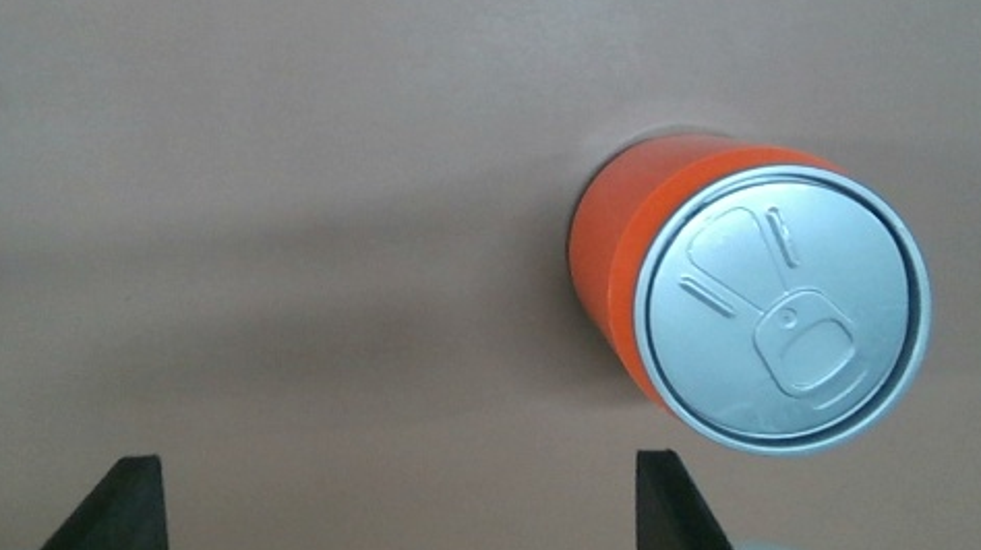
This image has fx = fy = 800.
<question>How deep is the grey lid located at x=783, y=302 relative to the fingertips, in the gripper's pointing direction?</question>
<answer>The grey lid located at x=783, y=302: 28 cm.</answer>
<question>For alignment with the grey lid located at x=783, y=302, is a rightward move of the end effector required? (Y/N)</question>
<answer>Y</answer>
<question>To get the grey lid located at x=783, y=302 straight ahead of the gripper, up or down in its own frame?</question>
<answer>It's down in the gripper's frame.</answer>
